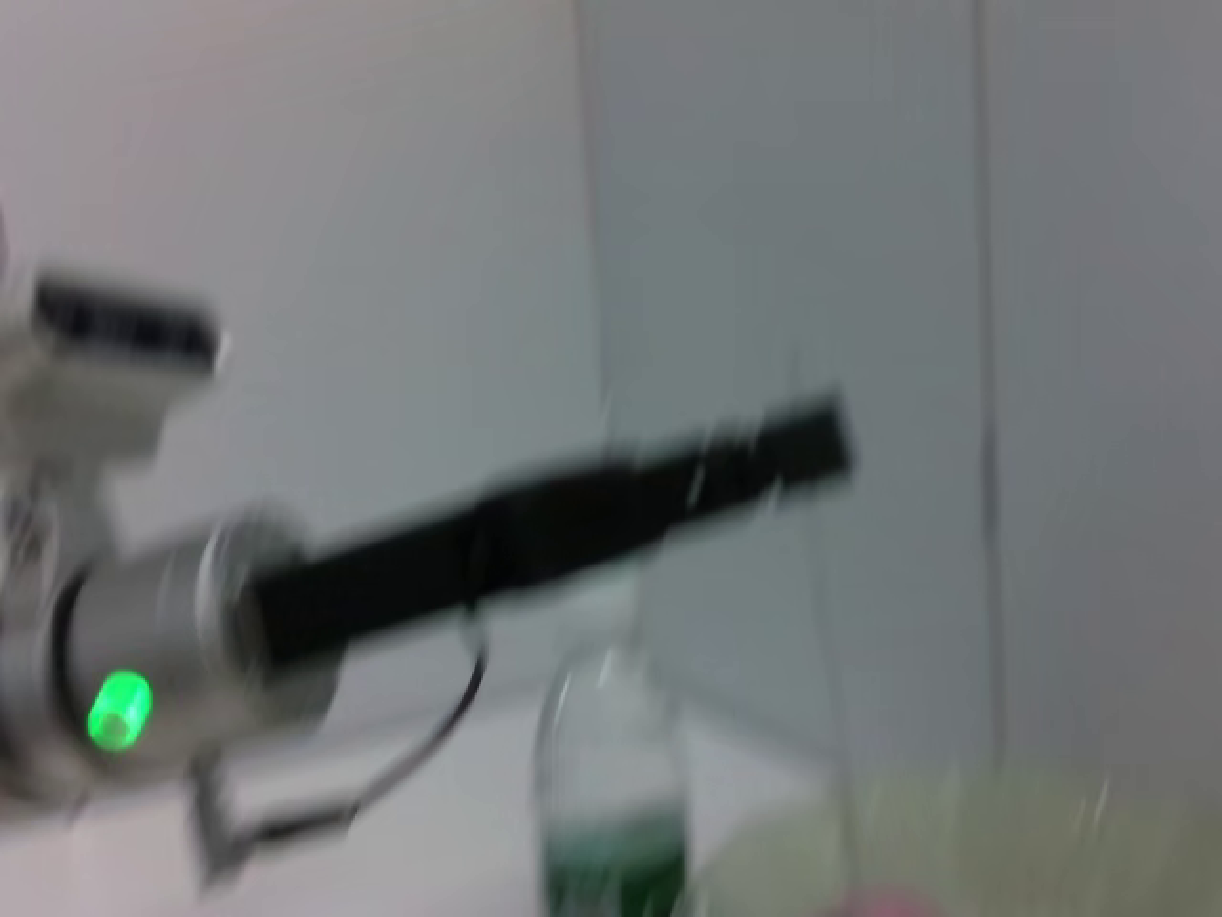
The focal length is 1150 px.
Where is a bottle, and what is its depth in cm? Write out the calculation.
Position in the image: (608, 763)
Edge pixels: (535, 756), (680, 756)
Span in pixels = 680 - 535 = 145 px
Actual span: about 5.6 cm
Distance from the camera = focal length * actual span / span in pixels = 1150 * 5.6 / 145 = 44.4 cm
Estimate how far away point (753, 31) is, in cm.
68.0
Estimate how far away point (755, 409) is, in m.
0.728
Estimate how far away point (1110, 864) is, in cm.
48.9
